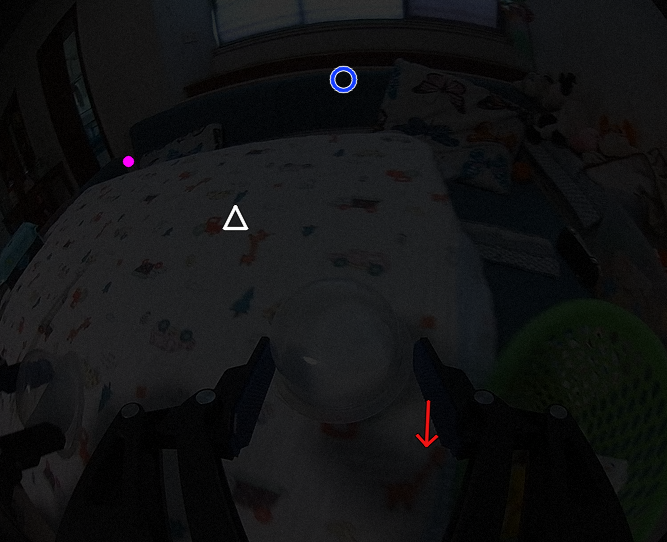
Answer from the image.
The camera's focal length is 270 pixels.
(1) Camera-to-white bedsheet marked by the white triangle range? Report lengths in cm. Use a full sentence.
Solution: The distance between the lens and the white bedsheet marked by the white triangle is 30.6 cm.
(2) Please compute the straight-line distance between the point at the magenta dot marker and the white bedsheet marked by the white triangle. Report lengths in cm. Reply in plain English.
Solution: Straight-line distance, the point at the magenta dot marker to the white bedsheet marked by the white triangle: 175.0 cm.
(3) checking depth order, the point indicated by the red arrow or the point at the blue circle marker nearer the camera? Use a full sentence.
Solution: Out of the point indicated by the red arrow and the point at the blue circle marker, closest to the camera is the point indicated by the red arrow.
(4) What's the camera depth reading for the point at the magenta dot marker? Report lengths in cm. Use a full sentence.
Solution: From the viewpoint of this photo, the point at the magenta dot marker is 133.6 cm away.
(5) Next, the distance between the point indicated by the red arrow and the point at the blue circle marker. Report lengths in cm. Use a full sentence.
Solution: The vector from the point indicated by the red arrow to the point at the blue circle marker has a length of 121.3 cm.
